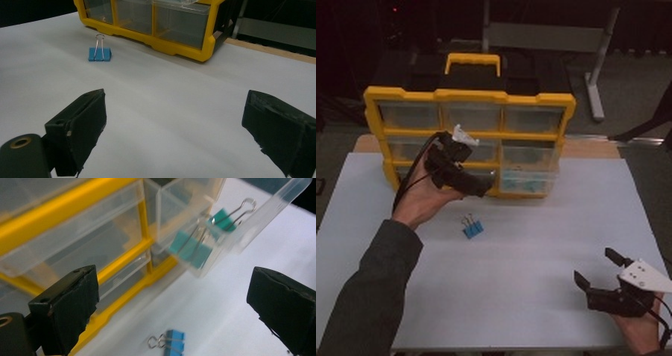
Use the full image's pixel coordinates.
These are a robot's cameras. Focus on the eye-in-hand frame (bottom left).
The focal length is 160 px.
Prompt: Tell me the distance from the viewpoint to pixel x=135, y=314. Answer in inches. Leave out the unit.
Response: 10.8

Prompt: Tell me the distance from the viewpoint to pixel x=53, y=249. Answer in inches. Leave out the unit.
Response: 4.3

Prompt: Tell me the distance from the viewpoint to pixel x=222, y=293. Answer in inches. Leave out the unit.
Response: 11.5

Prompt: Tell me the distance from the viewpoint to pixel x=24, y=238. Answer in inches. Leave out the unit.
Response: 3.8

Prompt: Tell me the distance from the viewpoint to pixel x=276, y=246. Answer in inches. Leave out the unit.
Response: 13.4

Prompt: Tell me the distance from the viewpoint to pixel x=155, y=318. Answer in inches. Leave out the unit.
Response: 10.7

